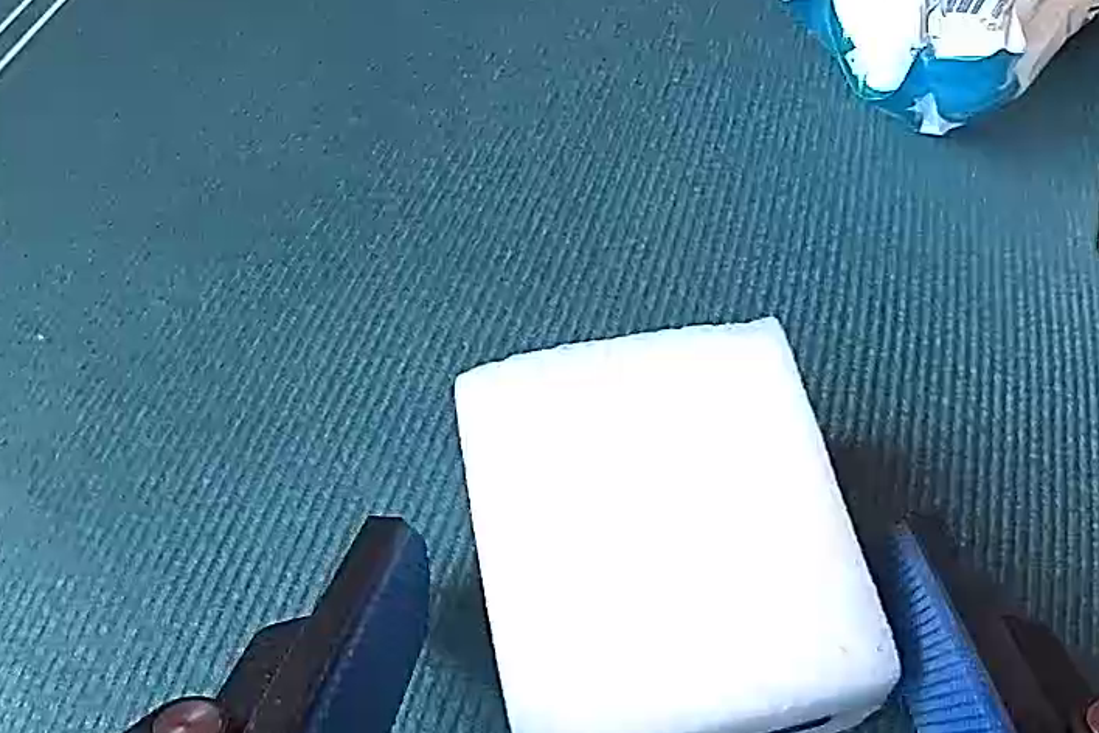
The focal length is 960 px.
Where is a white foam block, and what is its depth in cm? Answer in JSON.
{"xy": [674, 576], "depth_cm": 10.3}
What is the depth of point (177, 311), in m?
0.160
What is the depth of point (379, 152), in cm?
18.9
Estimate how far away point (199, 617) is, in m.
0.123
